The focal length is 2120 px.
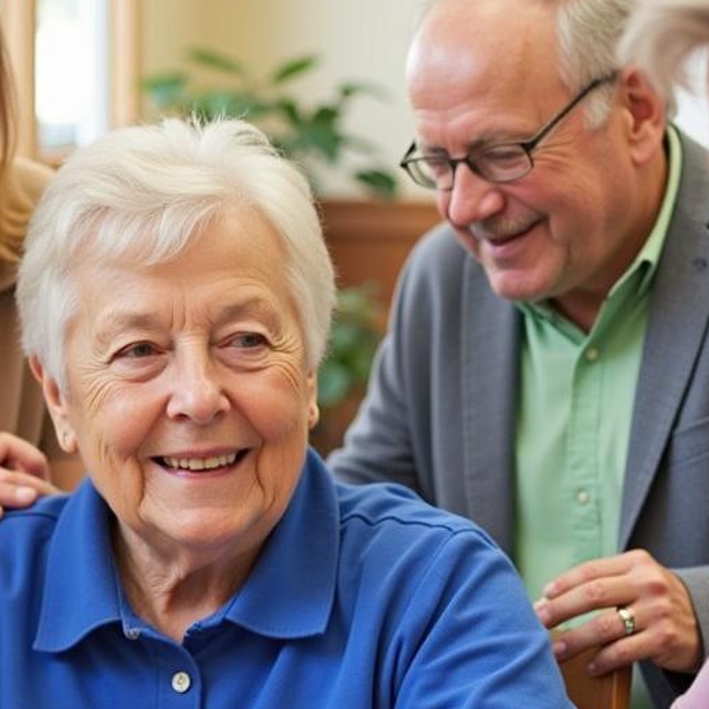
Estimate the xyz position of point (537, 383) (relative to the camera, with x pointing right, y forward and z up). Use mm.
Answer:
(258, 2992, -41)

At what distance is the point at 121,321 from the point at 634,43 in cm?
75

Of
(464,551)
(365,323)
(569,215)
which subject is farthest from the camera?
(365,323)

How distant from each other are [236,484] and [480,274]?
108 cm

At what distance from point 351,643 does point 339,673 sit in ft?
0.10

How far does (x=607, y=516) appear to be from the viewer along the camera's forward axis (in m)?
2.88

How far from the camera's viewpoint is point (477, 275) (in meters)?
3.07

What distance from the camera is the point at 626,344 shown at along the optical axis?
115 inches

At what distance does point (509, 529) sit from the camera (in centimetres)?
295

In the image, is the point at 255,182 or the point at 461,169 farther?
the point at 461,169

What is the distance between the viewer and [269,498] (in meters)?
2.08

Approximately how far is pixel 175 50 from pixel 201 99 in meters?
0.65

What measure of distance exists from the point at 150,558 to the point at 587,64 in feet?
3.52

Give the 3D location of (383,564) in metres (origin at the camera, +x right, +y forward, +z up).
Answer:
(0.03, 2.04, -0.20)

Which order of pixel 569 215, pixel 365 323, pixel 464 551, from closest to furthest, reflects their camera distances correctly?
pixel 464 551
pixel 569 215
pixel 365 323

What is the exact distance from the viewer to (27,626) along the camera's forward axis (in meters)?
2.07

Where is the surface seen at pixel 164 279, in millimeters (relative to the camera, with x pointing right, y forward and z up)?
(-183, 2050, 72)

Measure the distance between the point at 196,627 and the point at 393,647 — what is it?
193 millimetres

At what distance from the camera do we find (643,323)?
2.92 meters

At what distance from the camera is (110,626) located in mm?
2036

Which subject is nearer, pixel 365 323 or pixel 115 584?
pixel 115 584

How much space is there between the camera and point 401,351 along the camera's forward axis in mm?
3129

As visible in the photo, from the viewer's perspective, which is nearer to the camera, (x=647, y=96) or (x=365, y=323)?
(x=647, y=96)
